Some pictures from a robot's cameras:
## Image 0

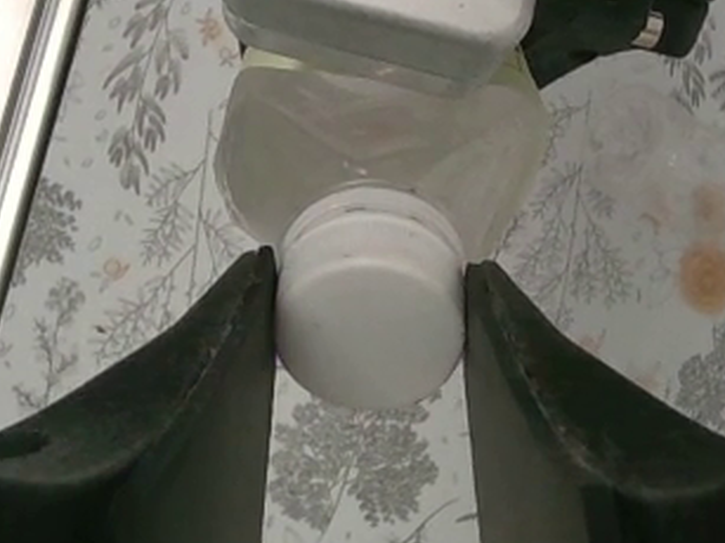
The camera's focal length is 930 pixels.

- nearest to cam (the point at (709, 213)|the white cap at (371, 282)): the white cap at (371, 282)
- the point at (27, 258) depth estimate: 45.6 cm
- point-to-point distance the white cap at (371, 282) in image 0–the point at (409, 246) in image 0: 0.8 cm
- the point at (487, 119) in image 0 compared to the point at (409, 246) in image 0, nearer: the point at (409, 246) in image 0
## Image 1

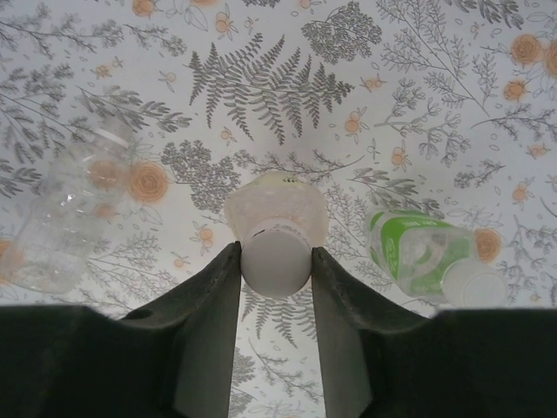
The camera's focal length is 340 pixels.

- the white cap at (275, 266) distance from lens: 14.1 cm
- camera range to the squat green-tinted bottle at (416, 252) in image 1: 25.0 cm
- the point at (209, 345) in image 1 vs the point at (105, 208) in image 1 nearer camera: the point at (209, 345) in image 1
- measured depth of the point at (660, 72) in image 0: 54.5 cm
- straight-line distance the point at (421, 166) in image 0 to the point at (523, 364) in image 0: 7.0 cm
